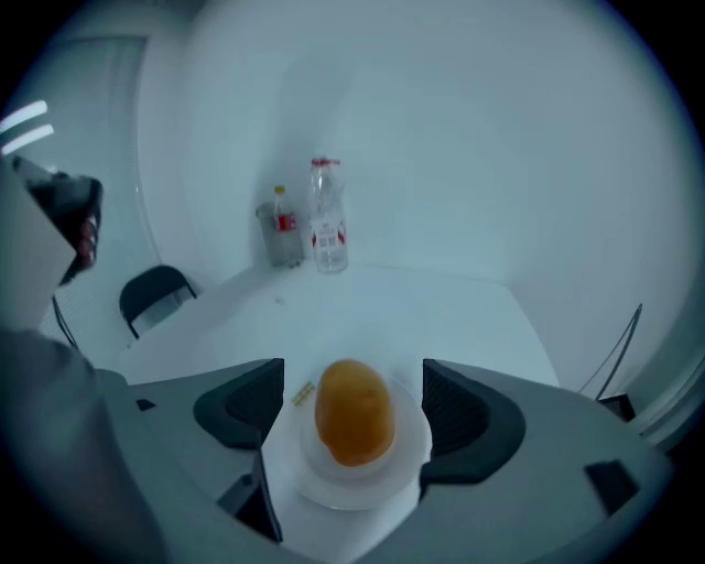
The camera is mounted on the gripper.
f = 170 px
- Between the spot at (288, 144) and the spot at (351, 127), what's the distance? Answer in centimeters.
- Approximately 21.0 cm.
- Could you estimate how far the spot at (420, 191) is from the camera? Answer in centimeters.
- I'd estimate 38.2 cm.
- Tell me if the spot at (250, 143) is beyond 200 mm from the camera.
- Yes.
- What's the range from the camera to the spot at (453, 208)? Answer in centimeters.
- 37.1 cm from the camera.
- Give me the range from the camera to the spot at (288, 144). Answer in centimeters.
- I'd estimate 41.9 cm.
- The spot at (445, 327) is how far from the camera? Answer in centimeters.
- Maybe 29.2 cm.
